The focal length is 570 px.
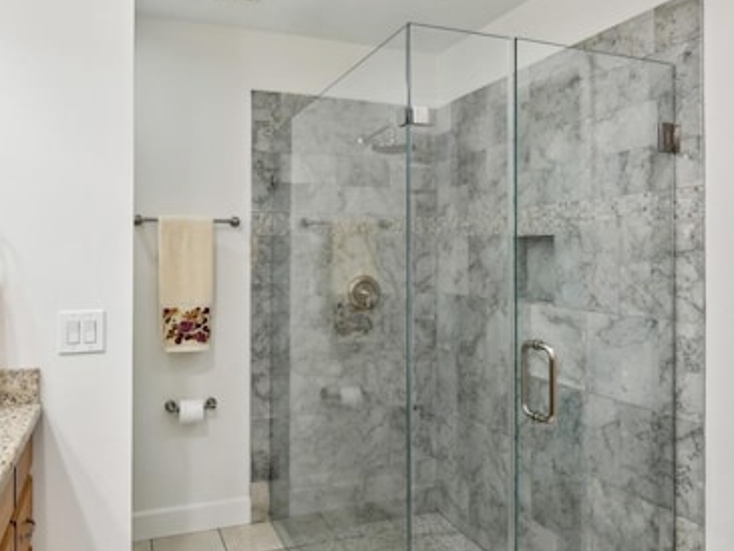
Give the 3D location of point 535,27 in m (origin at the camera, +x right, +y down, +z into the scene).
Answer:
(0.74, -1.10, 2.56)

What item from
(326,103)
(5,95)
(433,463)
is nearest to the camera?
(5,95)

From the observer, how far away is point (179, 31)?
8.84 ft

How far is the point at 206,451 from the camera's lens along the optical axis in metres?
2.81

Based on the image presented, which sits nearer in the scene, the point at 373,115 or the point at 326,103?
the point at 373,115

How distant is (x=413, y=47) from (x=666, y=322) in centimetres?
123

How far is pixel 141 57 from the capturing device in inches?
103

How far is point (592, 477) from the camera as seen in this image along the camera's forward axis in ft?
6.70

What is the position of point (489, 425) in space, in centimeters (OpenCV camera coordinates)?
(41, 51, 203)

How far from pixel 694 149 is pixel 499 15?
1.25 meters

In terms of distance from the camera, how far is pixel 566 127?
1996mm

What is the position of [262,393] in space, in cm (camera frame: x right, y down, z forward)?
(-54, 60, 291)

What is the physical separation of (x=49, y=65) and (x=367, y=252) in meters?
1.21

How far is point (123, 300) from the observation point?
1714mm

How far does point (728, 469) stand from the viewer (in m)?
1.82

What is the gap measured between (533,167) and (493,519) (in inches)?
46.9

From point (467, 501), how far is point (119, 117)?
67.3 inches

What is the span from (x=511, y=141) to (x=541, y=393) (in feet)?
2.77

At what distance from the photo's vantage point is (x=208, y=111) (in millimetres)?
2761

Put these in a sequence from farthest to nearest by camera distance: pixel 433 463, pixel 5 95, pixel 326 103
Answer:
1. pixel 326 103
2. pixel 433 463
3. pixel 5 95

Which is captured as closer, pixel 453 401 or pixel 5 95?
pixel 5 95

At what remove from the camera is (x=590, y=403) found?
80.5 inches
